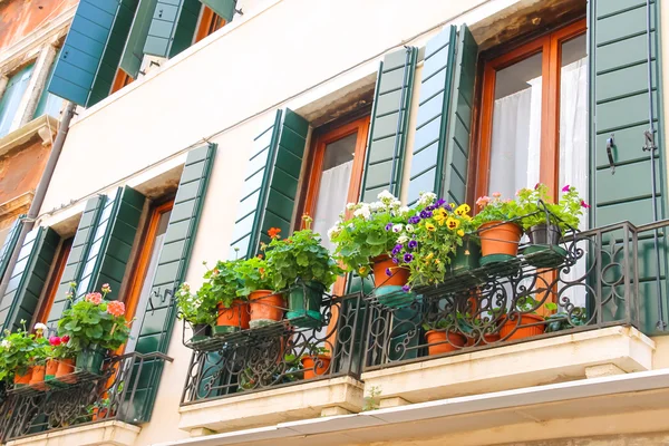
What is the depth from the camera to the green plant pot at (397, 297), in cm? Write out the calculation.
Edges: (374, 296), (415, 296)
Actual size across the line of sight ≈ 21.7 cm
Size in the image = 415 - 374 = 41 px
Focal length ≈ 920 px
Distance from the camera = focal length * actual size / size in the image = 920 * 21.7 / 41 = 486.9 cm
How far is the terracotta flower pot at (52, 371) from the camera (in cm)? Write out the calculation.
Edges: (52, 359), (50, 379)
Actual size across the line of sight ≈ 15.3 cm
Size in the image = sqrt((52 - 50)^2 + (379 - 359)^2) = 20 px
Distance from the camera = focal length * actual size / size in the image = 920 * 15.3 / 20 = 703.8 cm
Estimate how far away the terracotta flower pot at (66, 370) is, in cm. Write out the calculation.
Edges: (67, 358), (67, 382)
Actual size across the line of sight ≈ 17.6 cm
Size in the image = 382 - 358 = 24 px
Distance from the camera = focal length * actual size / size in the image = 920 * 17.6 / 24 = 674.7 cm
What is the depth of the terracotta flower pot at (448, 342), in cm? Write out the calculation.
Edges: (427, 343), (465, 337)
Actual size across the line of sight ≈ 19.5 cm
Size in the image = sqrt((465 - 427)^2 + (343 - 337)^2) = 38 px
Distance from the camera = focal length * actual size / size in the image = 920 * 19.5 / 38 = 472.1 cm
